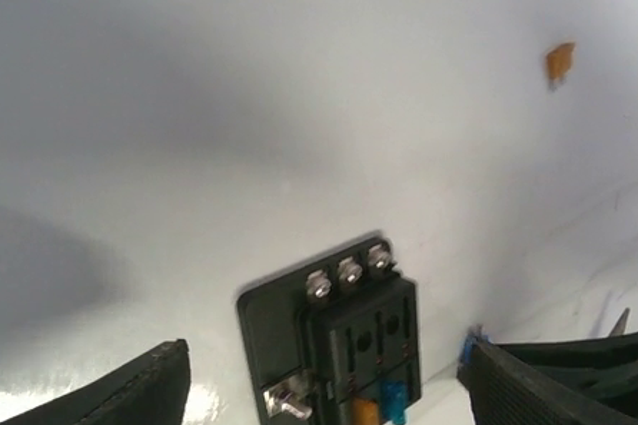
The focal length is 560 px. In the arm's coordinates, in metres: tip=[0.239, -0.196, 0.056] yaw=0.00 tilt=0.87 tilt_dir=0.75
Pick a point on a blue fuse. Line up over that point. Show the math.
Blue fuse: at (392, 391)
Spot straight below the gripper: (218, 302)
Gap right in the image ≈ 0.059 m
Gap up in the image ≈ -0.044 m
Image right, in the arm's axes = (cos(yaw), sin(yaw)) = (cos(0.00), sin(0.00)) = (1.000, 0.000)
Image up, in the arm's axes = (-sin(yaw), cos(yaw)) = (0.000, 1.000)
Move = gap right × image right + gap up × image up = 0.059 × (1.000, 0.000) + (-0.044) × (0.000, 1.000) = (0.059, -0.044) m
New position = tip + move = (0.239, -0.196) + (0.059, -0.044) = (0.298, -0.240) m
Length of the move = √(0.059² + (-0.044)²) = 0.074 m
Lined up before moving (within 0.02 m)? 0.074 ≥ 0.02, so no
